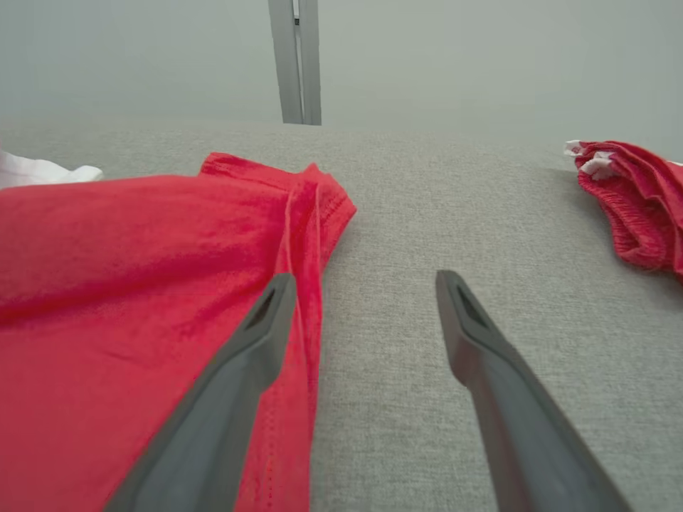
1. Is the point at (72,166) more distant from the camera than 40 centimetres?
No
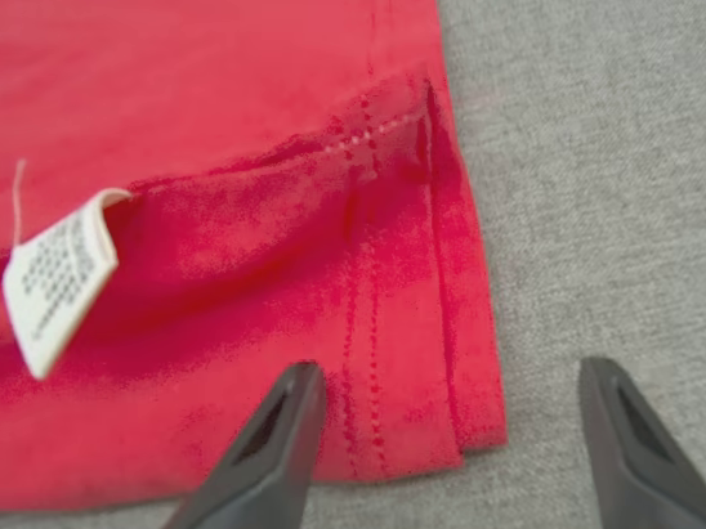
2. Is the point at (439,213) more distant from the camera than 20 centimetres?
No
